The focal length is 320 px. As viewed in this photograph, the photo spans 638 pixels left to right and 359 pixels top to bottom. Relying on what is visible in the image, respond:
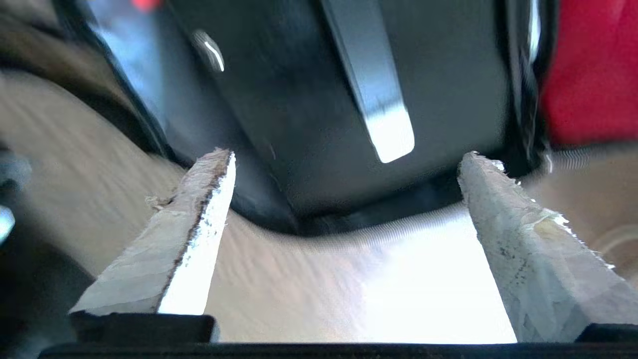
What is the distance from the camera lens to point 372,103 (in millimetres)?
186

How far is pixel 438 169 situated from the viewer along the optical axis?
0.219m

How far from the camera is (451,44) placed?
0.173m

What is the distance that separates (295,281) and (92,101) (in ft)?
1.059

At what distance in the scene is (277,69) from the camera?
17.4 cm

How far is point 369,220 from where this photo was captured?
226 mm

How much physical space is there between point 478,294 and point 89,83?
1.942ft

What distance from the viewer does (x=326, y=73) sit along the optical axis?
177 millimetres

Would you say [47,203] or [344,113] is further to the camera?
[47,203]

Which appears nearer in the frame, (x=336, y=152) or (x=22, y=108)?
(x=336, y=152)

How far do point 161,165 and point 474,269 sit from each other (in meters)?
0.458

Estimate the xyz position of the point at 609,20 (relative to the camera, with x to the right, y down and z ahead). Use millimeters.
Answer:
(148, -84, 164)

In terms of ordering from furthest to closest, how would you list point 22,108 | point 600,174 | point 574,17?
1. point 600,174
2. point 22,108
3. point 574,17

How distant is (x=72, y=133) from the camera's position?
1.037 feet

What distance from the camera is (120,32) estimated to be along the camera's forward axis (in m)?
0.155

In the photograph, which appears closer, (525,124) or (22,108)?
(525,124)

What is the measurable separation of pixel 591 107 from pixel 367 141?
0.436ft

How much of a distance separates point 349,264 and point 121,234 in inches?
11.51

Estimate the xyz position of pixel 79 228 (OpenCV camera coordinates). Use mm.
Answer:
(-283, 53, 373)

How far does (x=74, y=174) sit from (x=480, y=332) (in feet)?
2.191

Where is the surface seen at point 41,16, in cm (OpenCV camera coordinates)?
(-23.2, -13.8, 26.5)

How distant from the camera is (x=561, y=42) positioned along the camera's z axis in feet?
0.590

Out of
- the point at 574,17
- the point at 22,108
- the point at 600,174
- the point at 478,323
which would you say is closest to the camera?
the point at 574,17
